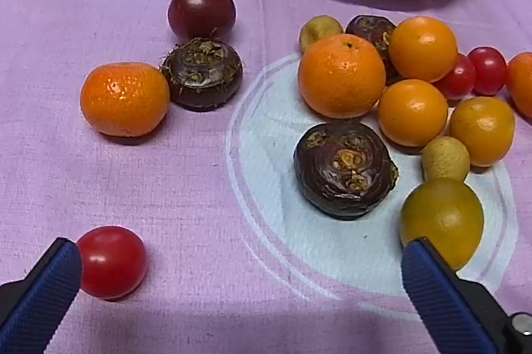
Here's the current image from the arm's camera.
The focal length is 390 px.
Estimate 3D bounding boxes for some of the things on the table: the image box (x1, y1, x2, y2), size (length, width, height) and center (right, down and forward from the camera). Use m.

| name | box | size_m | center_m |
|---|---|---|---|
| dark brown water chestnut | [294, 121, 398, 219] | [0.042, 0.039, 0.022] | [0.033, -0.001, 0.171] |

